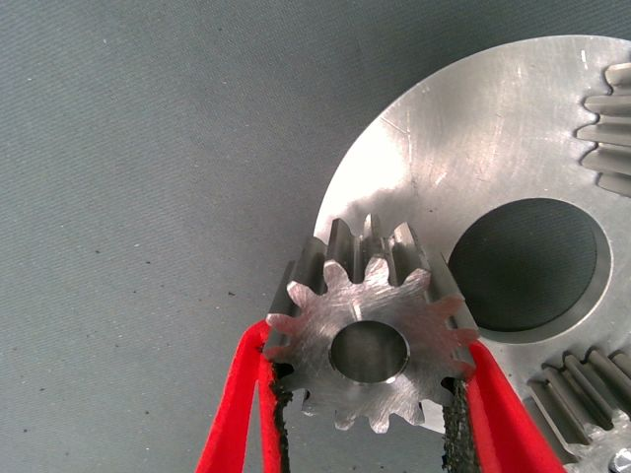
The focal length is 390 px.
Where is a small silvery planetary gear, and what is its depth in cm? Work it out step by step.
Position in the image: (369, 335)
Opposite edges: (288, 389), (448, 270)
Size in pixels = √((448 − 288)² + (389 − 270)²) = 199 px
Real size ≈ 4.1 cm
Depth = focal length × real size / size in pixels = 390 × 4.1 / 199 = 8.0 cm
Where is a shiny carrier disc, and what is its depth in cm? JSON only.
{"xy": [473, 139], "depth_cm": 10.5}
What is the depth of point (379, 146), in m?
0.11
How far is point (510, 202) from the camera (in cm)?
11.5
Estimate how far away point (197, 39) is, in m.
0.11
